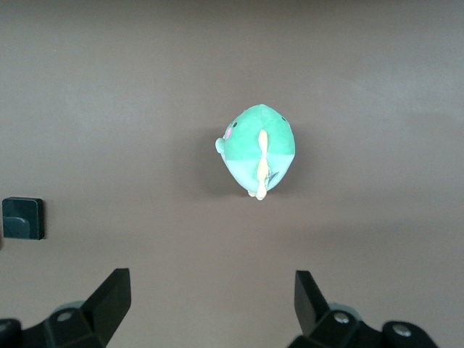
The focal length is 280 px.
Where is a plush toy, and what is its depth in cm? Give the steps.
Position in the image: (255, 148)
Opposite edges: (232, 175), (286, 121)
Apparent size = sqrt((286 - 232)**2 + (175 - 121)**2) = 76 px
Real size ~ 10.9 cm
Depth = focal length * real size / apparent size = 280 * 10.9 / 76 = 40.2 cm
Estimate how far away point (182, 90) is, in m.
0.537
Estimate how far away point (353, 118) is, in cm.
53.8
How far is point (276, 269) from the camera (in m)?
0.578
